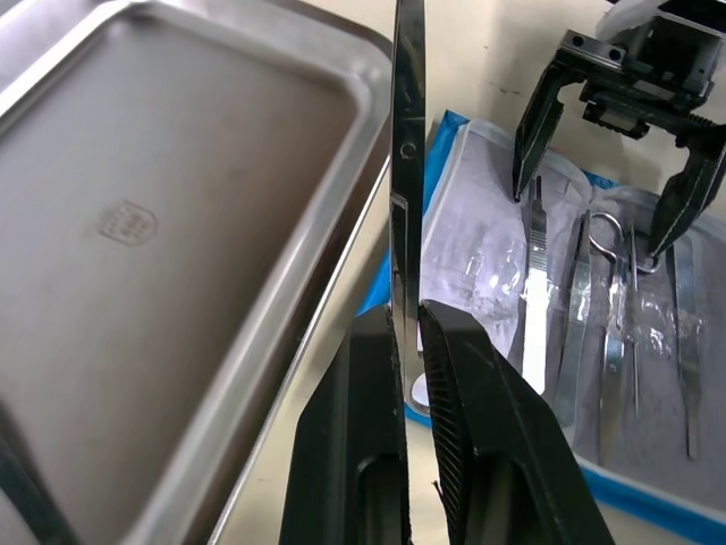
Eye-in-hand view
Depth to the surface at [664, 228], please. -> ~8.8 inches
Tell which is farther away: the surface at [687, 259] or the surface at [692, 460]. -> the surface at [687, 259]
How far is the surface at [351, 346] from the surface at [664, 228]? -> ~8.5 inches
